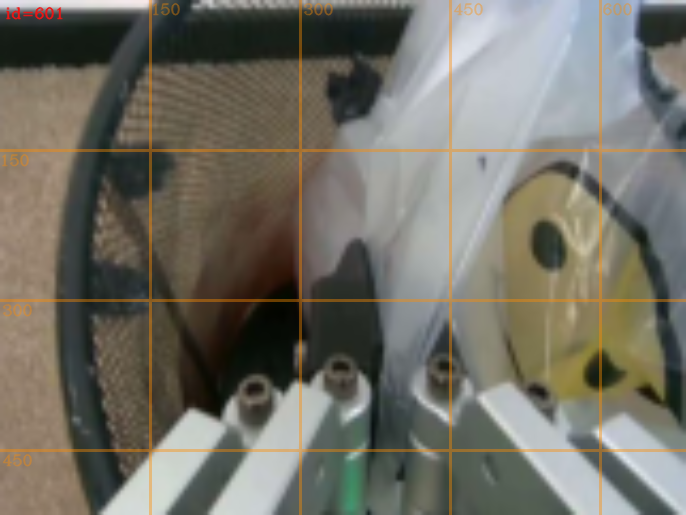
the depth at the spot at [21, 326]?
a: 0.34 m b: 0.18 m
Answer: a
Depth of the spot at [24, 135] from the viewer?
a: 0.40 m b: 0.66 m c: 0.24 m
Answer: a
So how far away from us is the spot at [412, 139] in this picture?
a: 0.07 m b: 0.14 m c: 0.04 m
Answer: b
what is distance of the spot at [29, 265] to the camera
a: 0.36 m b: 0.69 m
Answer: a
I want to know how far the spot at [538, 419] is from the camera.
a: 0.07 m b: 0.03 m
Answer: a
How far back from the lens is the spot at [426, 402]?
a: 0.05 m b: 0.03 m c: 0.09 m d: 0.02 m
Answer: c
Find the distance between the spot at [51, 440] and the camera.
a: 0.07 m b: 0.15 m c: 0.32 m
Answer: c
